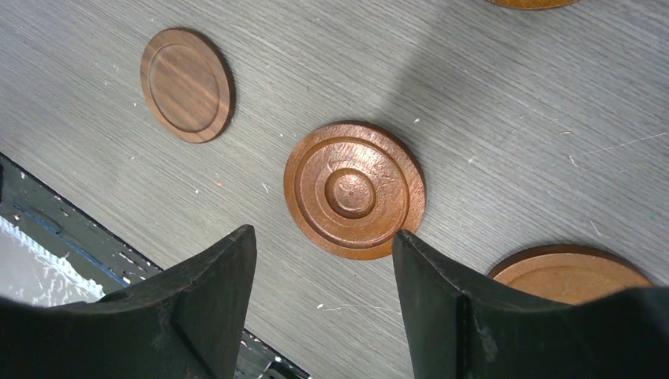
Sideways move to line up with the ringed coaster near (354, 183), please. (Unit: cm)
2.1 cm to the right
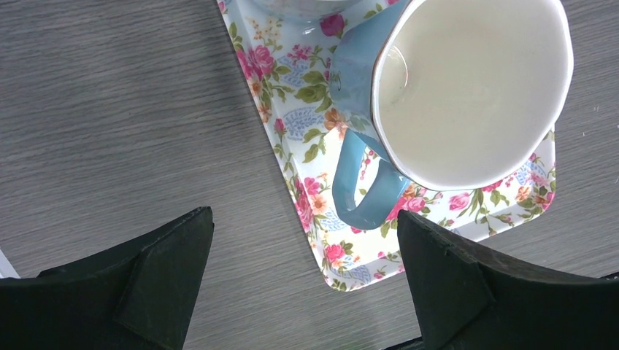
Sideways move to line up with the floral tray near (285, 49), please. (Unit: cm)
1.4 cm to the left
